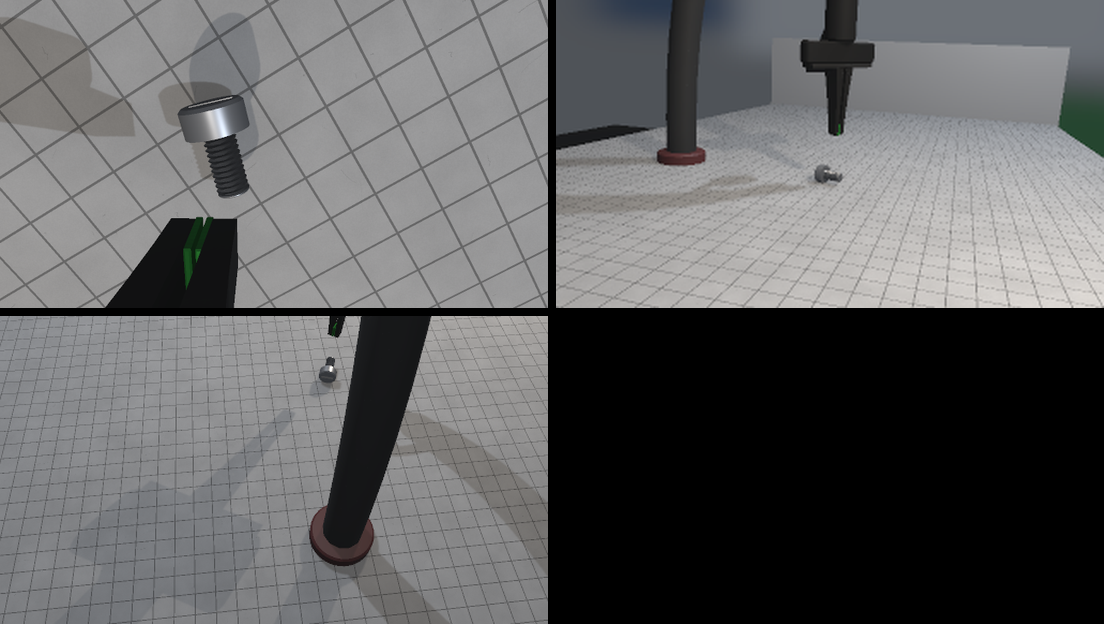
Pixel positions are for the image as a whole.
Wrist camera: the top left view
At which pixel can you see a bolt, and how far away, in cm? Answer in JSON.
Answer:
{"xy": [222, 149], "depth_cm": 16.7}

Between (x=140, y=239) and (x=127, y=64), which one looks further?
(x=140, y=239)

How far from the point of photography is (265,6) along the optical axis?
172 mm

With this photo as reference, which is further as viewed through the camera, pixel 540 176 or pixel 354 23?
pixel 540 176

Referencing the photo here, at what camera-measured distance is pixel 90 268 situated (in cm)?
20.7

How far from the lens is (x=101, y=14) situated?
0.171 metres

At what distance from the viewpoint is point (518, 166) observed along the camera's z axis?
0.651 ft

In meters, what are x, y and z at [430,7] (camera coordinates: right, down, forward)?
(0.073, -0.069, 0.175)

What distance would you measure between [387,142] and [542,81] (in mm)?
81

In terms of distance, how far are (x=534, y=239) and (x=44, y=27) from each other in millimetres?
276

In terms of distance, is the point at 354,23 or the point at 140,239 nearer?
the point at 354,23

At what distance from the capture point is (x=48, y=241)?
0.663 feet

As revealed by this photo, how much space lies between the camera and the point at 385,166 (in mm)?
196

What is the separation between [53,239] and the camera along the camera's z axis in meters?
0.202

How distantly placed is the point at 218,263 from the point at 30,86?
15.3 cm

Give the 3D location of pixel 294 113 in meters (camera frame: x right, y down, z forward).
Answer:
(0.010, -0.020, 0.187)

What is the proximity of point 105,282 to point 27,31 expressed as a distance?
135 mm

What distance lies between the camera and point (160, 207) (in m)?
0.198
